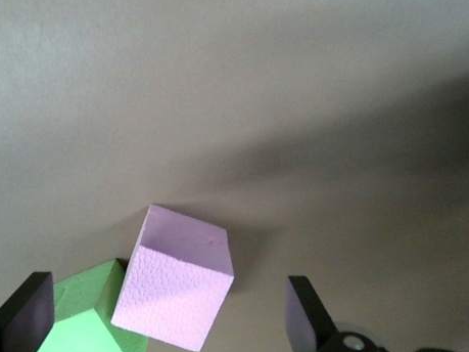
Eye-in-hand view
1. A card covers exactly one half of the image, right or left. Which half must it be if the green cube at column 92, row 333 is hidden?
left
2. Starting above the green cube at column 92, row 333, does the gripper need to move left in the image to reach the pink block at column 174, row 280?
no
